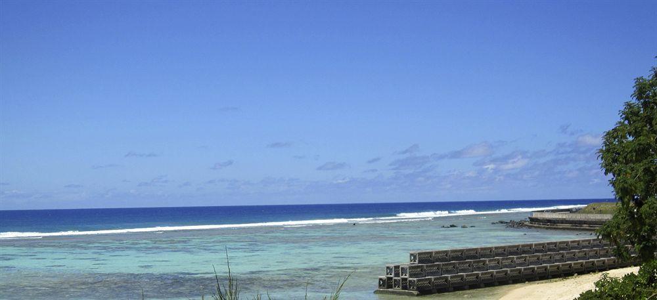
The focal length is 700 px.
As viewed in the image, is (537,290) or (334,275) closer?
(537,290)

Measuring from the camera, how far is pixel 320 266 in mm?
35531

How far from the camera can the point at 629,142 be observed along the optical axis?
1912 centimetres

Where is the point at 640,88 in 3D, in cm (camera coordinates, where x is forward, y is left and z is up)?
(1969, -880, 174)

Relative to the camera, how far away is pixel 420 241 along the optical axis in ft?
179

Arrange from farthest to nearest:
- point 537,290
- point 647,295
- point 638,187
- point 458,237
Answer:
point 458,237 > point 537,290 > point 638,187 > point 647,295

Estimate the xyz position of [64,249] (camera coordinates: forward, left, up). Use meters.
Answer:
(51.75, 19.63, -7.41)

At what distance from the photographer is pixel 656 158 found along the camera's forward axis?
1855 cm

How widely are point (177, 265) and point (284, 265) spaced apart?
5.91 m

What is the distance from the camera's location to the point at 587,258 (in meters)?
30.6

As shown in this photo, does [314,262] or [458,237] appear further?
[458,237]

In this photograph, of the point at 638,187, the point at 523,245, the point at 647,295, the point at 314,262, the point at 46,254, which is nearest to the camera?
the point at 647,295

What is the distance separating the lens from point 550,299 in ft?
71.7

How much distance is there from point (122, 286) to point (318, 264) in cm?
1089

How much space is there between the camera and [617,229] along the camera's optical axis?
1961cm

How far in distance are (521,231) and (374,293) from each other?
47.5m

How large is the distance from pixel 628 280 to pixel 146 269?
28075 mm

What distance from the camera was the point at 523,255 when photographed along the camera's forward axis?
28.3 meters

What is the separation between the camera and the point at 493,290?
25531 mm

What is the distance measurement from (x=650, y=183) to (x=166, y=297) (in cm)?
1681

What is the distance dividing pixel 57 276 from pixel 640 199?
26.1 m

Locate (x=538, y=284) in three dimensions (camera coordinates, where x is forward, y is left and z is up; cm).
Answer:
(2636, -794, -509)

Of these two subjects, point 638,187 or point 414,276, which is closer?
point 638,187
